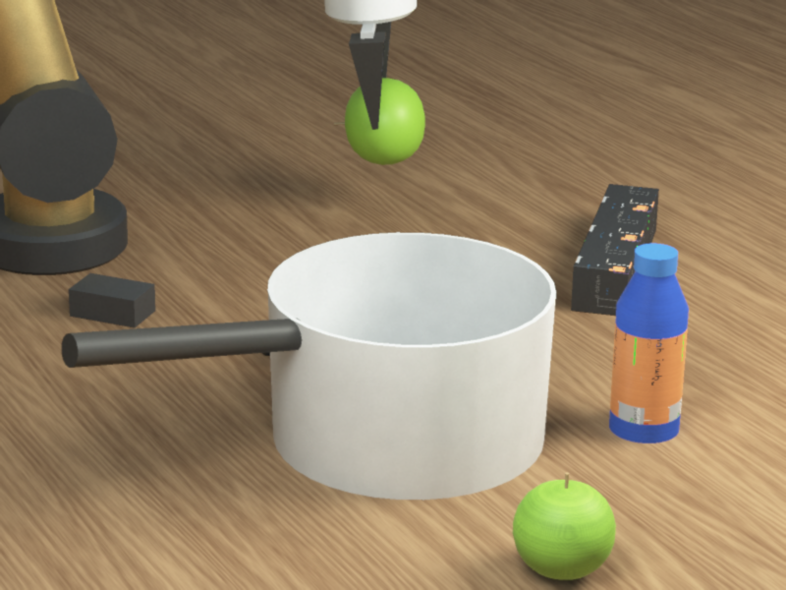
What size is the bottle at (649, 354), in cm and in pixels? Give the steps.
True size ≈ 14.4 cm
Edge pixels: (643, 443), (657, 244)
Apparent size = √((657 − 643)² + (443 − 244)²) = 199 px
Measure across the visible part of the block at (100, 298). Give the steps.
True size ≈ 6.9 cm
Edge pixels: (69, 293), (154, 307)
Apparent size = √((154 − 69)² + (307 − 293)²) = 86 px
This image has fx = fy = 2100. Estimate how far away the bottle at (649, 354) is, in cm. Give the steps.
Distance from the camera = focal length × true size / apparent size = 2100 × 14.4 / 199 = 152.0 cm
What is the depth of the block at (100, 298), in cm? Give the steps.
Distance from the camera = focal length × true size / apparent size = 2100 × 6.9 / 86 = 168.5 cm
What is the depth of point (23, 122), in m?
1.707
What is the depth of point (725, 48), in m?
2.390
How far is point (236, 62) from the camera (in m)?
2.313
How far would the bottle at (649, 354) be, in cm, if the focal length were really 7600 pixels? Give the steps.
Distance from the camera = focal length × true size / apparent size = 7600 × 14.4 / 199 = 549.9 cm
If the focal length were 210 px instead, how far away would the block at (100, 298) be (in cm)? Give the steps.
Distance from the camera = focal length × true size / apparent size = 210 × 6.9 / 86 = 16.8 cm
